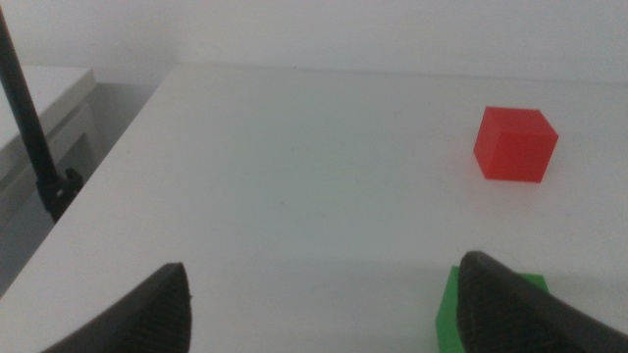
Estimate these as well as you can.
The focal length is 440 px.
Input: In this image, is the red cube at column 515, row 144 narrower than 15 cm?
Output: Yep.
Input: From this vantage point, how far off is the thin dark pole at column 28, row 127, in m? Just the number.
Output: 0.428
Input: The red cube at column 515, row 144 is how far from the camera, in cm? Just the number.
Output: 39.8
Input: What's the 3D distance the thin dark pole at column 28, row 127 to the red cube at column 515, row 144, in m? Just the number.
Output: 0.454
